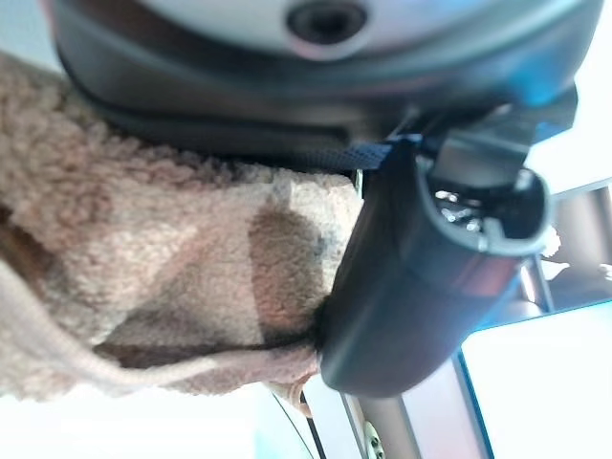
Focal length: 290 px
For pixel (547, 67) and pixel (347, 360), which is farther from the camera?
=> pixel (347, 360)
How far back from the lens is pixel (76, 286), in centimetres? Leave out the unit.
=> 6.3
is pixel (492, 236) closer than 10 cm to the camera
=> yes
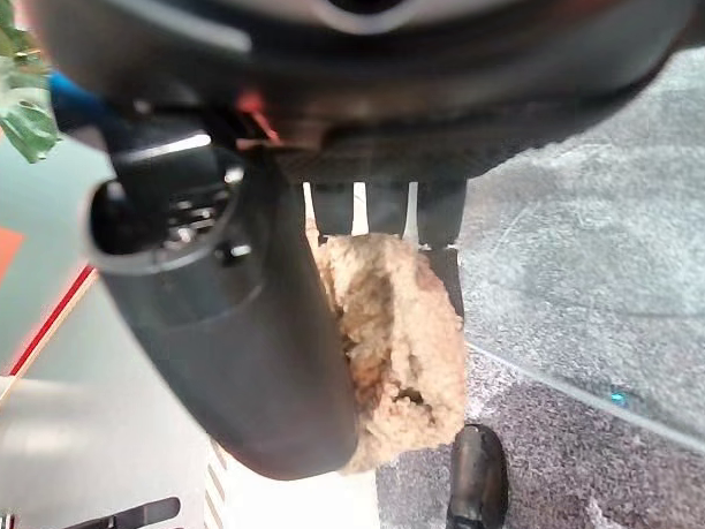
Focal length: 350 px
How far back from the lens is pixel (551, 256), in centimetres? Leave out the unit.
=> 47.2
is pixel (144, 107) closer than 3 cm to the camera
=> no
